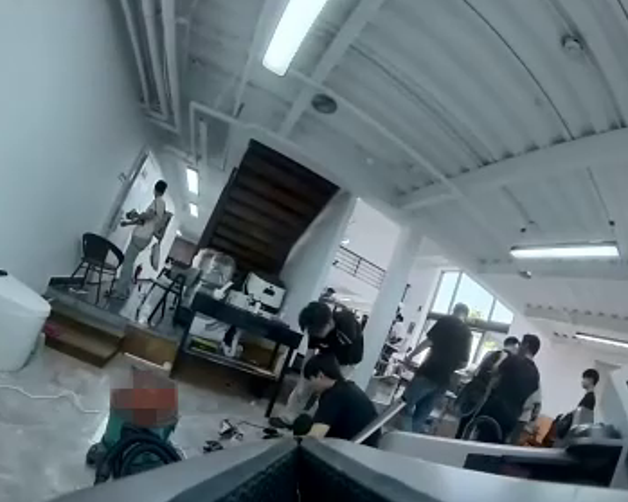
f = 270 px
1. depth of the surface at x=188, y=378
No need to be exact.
about 227 cm
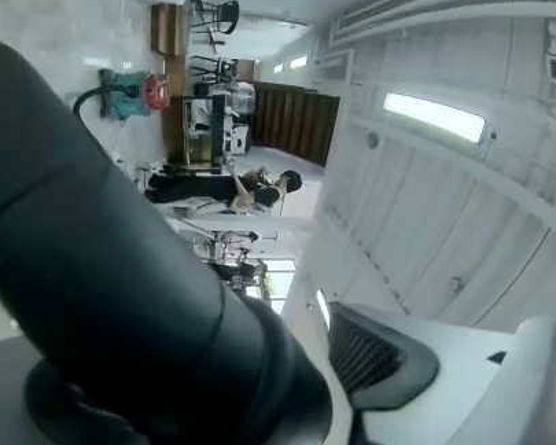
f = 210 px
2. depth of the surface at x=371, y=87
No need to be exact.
about 259 cm
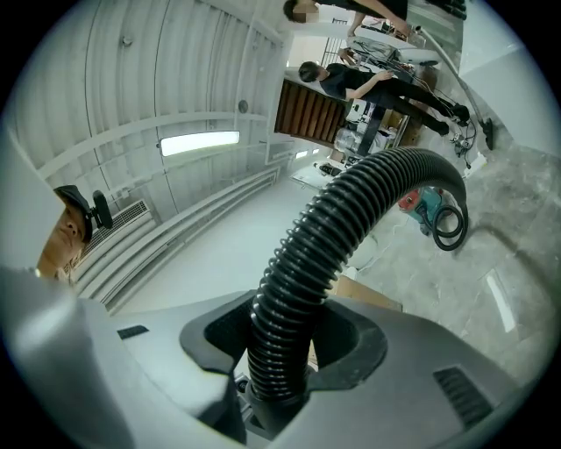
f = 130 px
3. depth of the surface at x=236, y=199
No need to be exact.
about 253 cm
